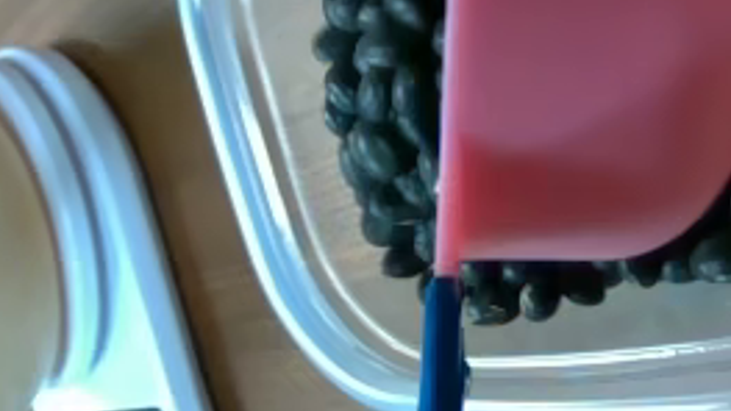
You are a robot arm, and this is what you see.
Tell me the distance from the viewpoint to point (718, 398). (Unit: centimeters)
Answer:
Approx. 10.6 centimeters
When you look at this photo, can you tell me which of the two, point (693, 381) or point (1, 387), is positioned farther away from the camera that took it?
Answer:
Point (1, 387)
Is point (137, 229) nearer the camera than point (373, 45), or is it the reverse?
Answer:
Point (373, 45)
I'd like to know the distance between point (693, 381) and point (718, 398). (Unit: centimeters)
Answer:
Approx. 0.5 centimeters
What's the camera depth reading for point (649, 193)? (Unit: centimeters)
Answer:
Approx. 10.4 centimeters
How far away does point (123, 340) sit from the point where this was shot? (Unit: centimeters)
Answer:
Approx. 35.8 centimeters
